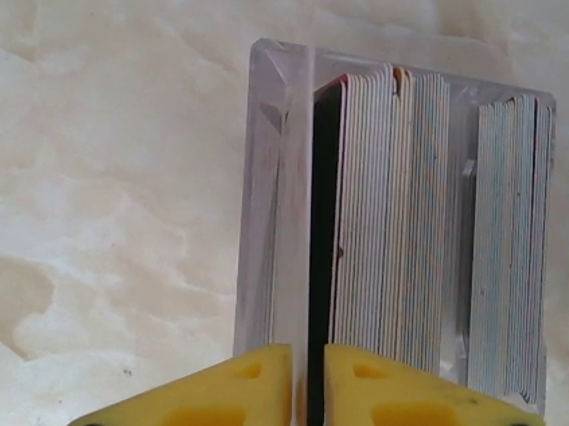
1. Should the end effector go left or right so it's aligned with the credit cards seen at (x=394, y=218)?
Right.
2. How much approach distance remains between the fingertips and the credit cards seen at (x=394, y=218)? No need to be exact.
3 cm.
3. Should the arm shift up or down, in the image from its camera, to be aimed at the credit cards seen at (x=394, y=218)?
Up.
